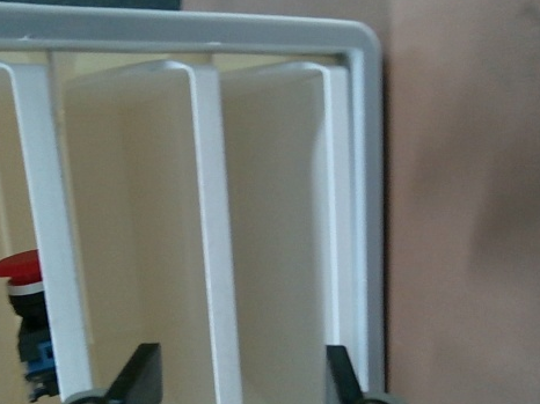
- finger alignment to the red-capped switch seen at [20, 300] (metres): left by 0.119 / up by 0.010
